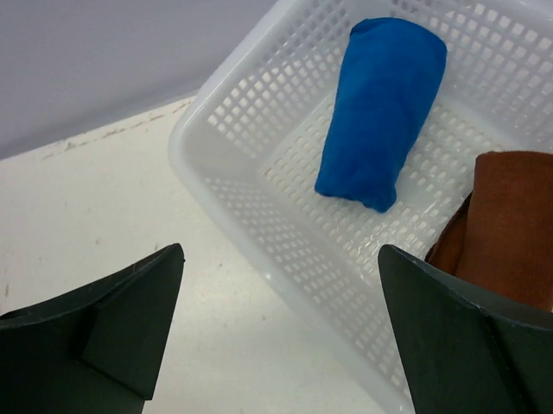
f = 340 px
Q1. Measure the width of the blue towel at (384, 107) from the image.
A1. around 7.8cm

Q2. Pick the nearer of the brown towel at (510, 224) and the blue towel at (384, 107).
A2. the brown towel

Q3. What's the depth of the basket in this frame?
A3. around 28.9cm

